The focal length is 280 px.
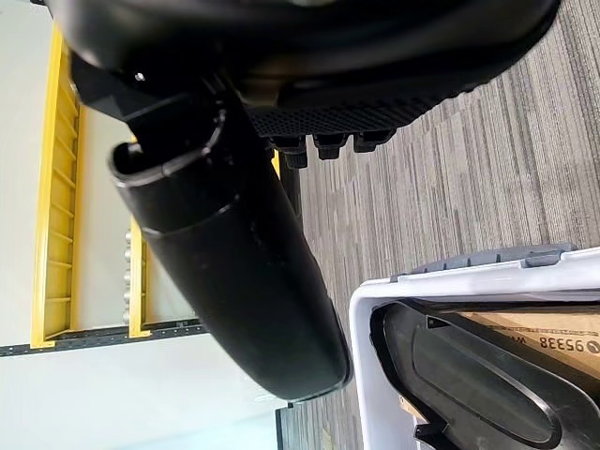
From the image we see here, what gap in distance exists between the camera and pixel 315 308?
7.5 centimetres

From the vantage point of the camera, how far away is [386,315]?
15.57 inches

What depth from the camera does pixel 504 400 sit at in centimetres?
23.5

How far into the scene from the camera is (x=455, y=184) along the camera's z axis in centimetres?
78.3

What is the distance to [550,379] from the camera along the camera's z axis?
0.664ft

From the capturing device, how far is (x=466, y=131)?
2.469ft

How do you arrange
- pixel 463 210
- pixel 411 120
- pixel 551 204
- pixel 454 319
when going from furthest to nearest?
pixel 463 210 > pixel 551 204 > pixel 454 319 > pixel 411 120

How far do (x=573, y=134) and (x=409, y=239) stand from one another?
0.480m

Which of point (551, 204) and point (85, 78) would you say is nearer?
point (85, 78)

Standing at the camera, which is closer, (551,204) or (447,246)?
(551,204)

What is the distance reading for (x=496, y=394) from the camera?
24.2 centimetres

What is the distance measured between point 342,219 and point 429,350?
1.043 m

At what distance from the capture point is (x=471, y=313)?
0.278 m

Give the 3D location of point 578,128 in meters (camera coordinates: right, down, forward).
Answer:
(0.537, -0.195, 0.534)

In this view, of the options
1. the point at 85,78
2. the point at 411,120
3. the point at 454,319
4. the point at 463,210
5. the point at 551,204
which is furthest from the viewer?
the point at 463,210

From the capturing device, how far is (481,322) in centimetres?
27.0

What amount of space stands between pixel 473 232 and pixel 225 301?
2.683 ft

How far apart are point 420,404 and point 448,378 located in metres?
0.064

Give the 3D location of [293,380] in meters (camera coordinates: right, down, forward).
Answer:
(-0.001, 0.044, 0.084)

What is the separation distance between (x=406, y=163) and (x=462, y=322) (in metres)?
0.776

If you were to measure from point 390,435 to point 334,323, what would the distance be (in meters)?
0.432

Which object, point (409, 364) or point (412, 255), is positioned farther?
point (412, 255)

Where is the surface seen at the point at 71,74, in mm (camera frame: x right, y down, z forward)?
(-39, -27, 50)
